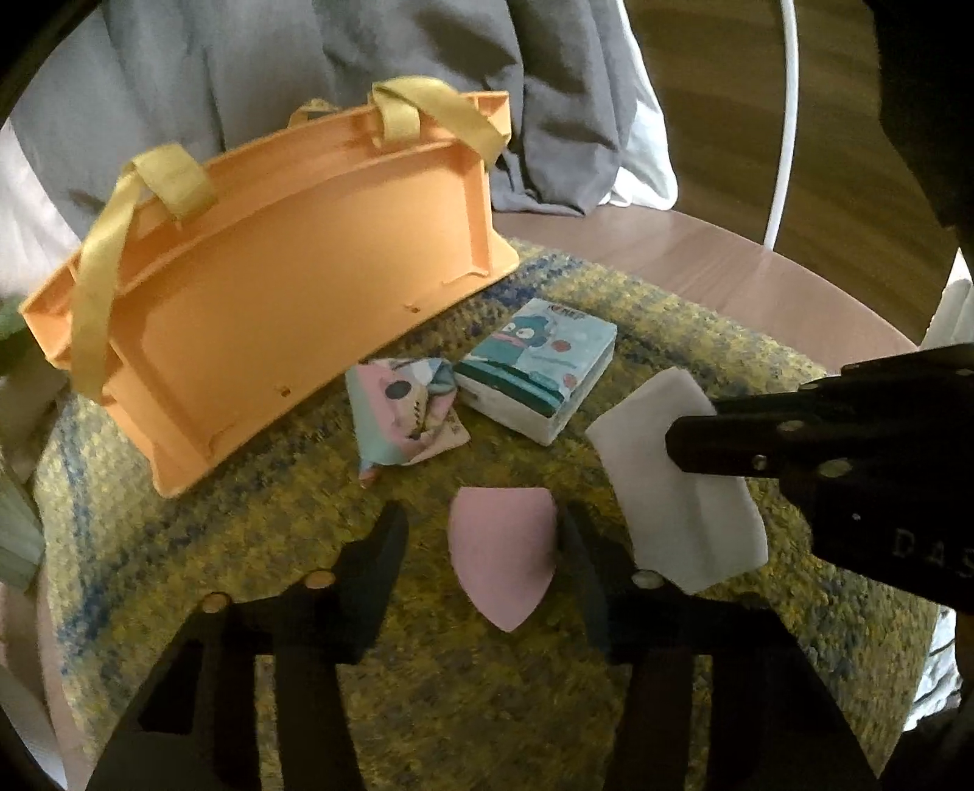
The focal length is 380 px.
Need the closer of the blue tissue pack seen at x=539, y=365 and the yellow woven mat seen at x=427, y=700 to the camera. The yellow woven mat
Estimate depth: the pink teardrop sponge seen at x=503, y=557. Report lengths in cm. 10.9 centimeters
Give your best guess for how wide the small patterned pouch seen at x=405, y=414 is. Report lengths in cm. 4.7 centimeters
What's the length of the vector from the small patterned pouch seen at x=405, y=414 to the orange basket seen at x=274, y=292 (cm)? 9.4 centimeters
